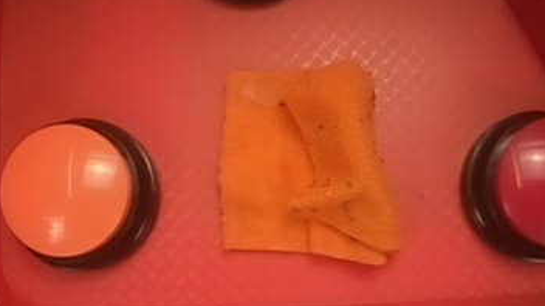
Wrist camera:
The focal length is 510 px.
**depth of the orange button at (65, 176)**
Approximately 26.1 centimetres

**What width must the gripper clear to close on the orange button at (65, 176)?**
Approximately 6.8 centimetres

